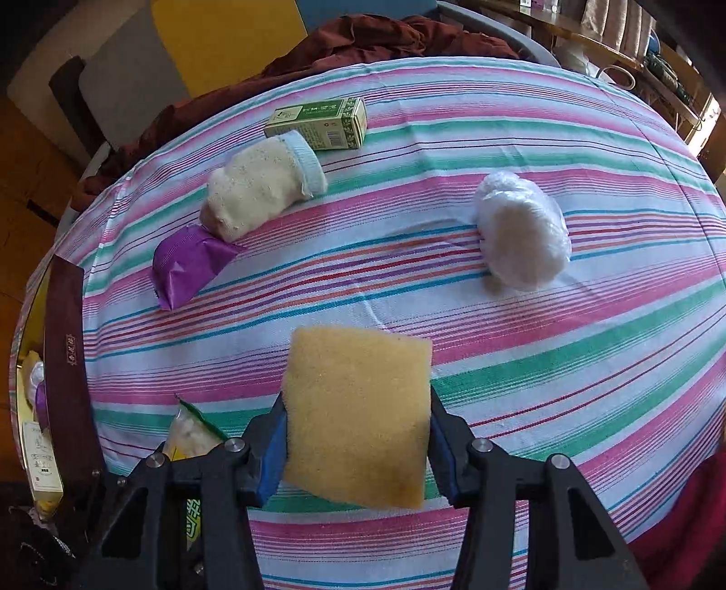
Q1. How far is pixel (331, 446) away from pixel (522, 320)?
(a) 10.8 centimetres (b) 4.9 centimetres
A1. (a)

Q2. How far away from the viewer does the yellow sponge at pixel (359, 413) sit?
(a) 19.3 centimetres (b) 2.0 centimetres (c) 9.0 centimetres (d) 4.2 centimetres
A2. (c)

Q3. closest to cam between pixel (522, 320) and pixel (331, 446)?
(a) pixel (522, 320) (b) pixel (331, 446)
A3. (b)

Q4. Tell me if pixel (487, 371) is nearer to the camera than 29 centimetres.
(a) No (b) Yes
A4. (b)

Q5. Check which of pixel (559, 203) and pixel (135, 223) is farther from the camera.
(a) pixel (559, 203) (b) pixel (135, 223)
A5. (b)

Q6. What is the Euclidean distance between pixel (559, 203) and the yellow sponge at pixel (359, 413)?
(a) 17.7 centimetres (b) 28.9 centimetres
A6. (a)

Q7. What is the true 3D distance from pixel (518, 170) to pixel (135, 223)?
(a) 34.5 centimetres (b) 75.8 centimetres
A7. (a)

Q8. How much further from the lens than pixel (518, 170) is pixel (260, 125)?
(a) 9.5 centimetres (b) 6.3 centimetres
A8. (b)

